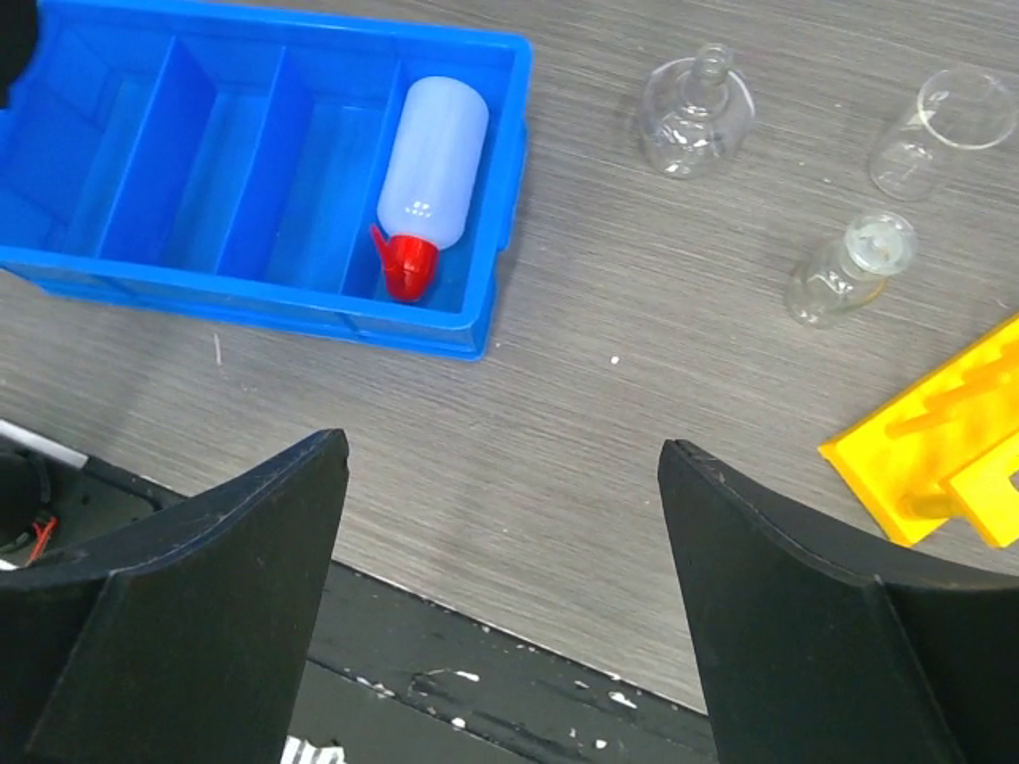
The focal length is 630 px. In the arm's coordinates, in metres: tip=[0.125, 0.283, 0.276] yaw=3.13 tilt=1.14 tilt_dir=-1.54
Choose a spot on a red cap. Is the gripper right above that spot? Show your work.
Red cap: at (408, 255)
Spot straight below the gripper: (544, 515)
Offset right in the picture ≈ -0.084 m
Offset up in the picture ≈ 0.160 m
Picture right, in the arm's axes = (cos(yaw), sin(yaw)) = (cos(3.13), sin(3.13)) = (-1.000, 0.012)
Picture up, in the arm's axes = (-sin(yaw), cos(yaw)) = (-0.012, -1.000)
Move = offset right * picture right + offset up * picture up = -0.084 * (-1.000, 0.012) + 0.160 * (-0.012, -1.000) = (0.082, -0.161) m
New position = tip + move = (0.125, 0.283) + (0.082, -0.161) = (0.207, 0.122) m
Distance to move = sqrt(0.082^2 + (-0.161)^2) = 0.181 m
Lined up (within 0.02 m)? 0.181 >= 0.02, so no
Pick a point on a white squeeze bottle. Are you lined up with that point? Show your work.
White squeeze bottle: at (443, 120)
Spot straight below the gripper: (544, 515)
Offset right in the picture ≈ -0.062 m
Offset up in the picture ≈ 0.250 m
Picture right, in the arm's axes = (cos(yaw), sin(yaw)) = (cos(3.13), sin(3.13)) = (-1.000, 0.012)
Picture up, in the arm's axes = (-sin(yaw), cos(yaw)) = (-0.012, -1.000)
Move = offset right * picture right + offset up * picture up = -0.062 * (-1.000, 0.012) + 0.250 * (-0.012, -1.000) = (0.059, -0.251) m
New position = tip + move = (0.125, 0.283) + (0.059, -0.251) = (0.184, 0.032) m
Distance to move = sqrt(0.059^2 + (-0.251)^2) = 0.258 m
Lined up (within 0.02 m)? 0.258 >= 0.02, so no
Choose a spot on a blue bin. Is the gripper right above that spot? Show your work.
Blue bin: at (196, 150)
Spot straight below the gripper: (544, 515)
Offset right in the picture ≈ -0.263 m
Offset up in the picture ≈ 0.272 m
Picture right, in the arm's axes = (cos(yaw), sin(yaw)) = (cos(3.13), sin(3.13)) = (-1.000, 0.012)
Picture up, in the arm's axes = (-sin(yaw), cos(yaw)) = (-0.012, -1.000)
Move = offset right * picture right + offset up * picture up = -0.263 * (-1.000, 0.012) + 0.272 * (-0.012, -1.000) = (0.260, -0.275) m
New position = tip + move = (0.125, 0.283) + (0.260, -0.275) = (0.385, 0.008) m
Distance to move = sqrt(0.260^2 + (-0.275)^2) = 0.378 m
Lined up (within 0.02 m)? 0.378 >= 0.02, so no
